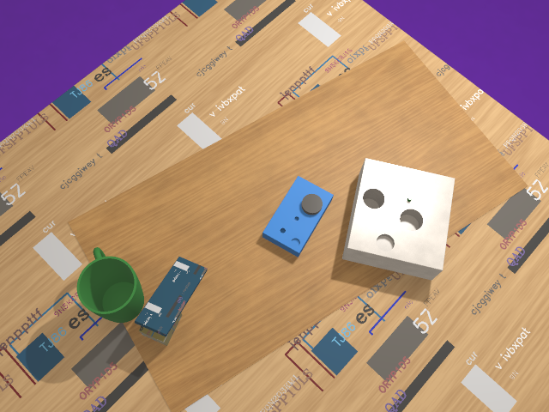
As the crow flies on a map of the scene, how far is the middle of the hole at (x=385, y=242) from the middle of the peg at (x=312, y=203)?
5.2 in
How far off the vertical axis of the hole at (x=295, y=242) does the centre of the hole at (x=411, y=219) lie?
7.1 in
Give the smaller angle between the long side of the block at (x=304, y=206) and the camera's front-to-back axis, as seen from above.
25 degrees
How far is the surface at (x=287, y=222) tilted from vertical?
90 degrees
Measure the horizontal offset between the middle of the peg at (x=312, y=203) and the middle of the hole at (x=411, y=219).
6.2 in
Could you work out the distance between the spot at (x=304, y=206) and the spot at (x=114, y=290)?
12.9 in
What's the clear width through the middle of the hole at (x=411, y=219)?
1.4 in
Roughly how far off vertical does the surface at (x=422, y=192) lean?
90 degrees
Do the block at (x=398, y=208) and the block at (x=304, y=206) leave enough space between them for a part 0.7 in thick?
yep
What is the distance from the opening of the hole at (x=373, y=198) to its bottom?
1.7 in
